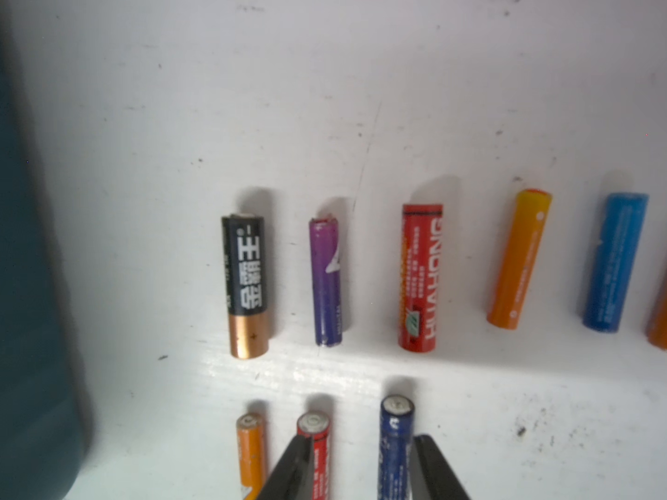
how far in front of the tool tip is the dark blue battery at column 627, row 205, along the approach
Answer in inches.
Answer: 1.2
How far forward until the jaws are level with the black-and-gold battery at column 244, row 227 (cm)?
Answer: 3.4
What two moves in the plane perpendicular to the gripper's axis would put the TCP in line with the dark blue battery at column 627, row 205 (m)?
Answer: right by 0.082, up by 0.063
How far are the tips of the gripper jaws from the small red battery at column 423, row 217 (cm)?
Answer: 7.0
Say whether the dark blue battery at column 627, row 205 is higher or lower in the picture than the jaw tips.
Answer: Higher
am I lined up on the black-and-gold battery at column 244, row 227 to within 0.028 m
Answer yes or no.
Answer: No
